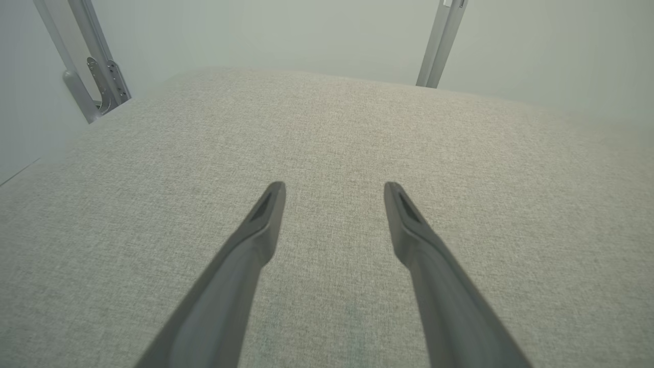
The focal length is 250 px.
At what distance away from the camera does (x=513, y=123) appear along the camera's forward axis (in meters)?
0.334

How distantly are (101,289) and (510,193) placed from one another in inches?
12.87

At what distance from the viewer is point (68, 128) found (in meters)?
0.650

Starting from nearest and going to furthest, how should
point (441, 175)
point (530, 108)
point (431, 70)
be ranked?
point (441, 175)
point (530, 108)
point (431, 70)

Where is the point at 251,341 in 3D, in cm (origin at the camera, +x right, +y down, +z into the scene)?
(-4.4, 9.6, 14.0)

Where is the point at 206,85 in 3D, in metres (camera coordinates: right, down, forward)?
(-0.181, -0.136, 0.372)

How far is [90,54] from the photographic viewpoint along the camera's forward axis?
70.4 cm

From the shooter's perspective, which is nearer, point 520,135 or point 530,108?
point 520,135

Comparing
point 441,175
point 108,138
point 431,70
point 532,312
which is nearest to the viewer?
point 532,312

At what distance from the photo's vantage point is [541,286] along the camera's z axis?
167 millimetres

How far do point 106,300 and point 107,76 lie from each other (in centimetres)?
91.7

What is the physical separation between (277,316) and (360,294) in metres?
0.054

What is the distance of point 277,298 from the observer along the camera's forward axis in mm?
155

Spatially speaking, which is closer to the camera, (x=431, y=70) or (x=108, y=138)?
(x=108, y=138)

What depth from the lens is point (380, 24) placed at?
652 millimetres

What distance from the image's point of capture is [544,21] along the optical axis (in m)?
0.609

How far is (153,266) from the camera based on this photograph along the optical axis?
0.535ft

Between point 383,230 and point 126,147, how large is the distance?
0.864 ft

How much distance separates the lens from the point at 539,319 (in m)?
0.154

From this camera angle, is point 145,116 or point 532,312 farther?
point 145,116

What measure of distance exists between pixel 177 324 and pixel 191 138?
0.798 feet

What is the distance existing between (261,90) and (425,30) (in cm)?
53.0

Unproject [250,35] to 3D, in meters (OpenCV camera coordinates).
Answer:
(-0.216, -0.395, 0.695)
